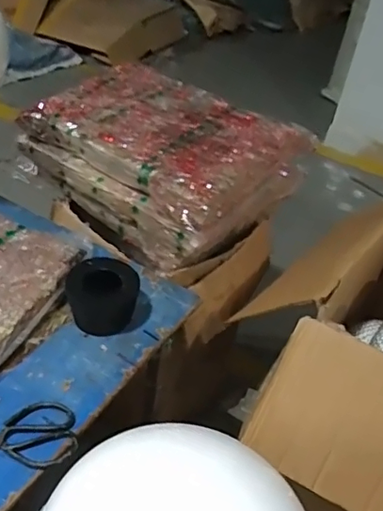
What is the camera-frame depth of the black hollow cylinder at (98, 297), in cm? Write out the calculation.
Edge pixels: (102, 257), (102, 336)
Actual size parallel to the image plane ≈ 13.1 cm
Size in the image = 336 - 257 = 79 px
Focal length ≈ 530 px
Distance from the camera = focal length × actual size / size in the image = 530 × 13.1 / 79 = 87.9 cm
